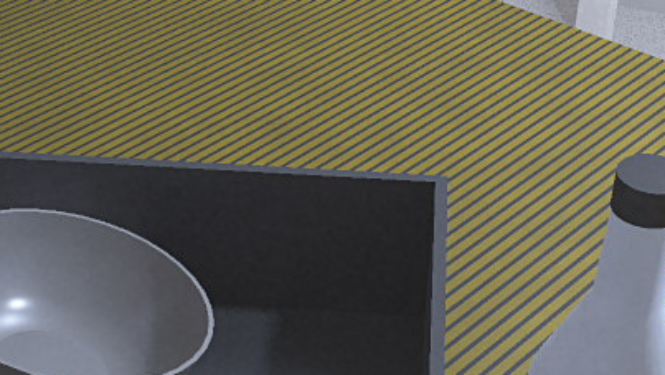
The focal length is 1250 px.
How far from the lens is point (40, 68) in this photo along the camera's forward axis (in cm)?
121.1

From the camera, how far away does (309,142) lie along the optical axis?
1.104 meters

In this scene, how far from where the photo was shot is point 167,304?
81.1 centimetres

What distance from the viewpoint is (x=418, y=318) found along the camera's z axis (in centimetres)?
90.1

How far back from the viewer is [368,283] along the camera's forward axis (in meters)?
0.889

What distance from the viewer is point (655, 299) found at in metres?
0.534
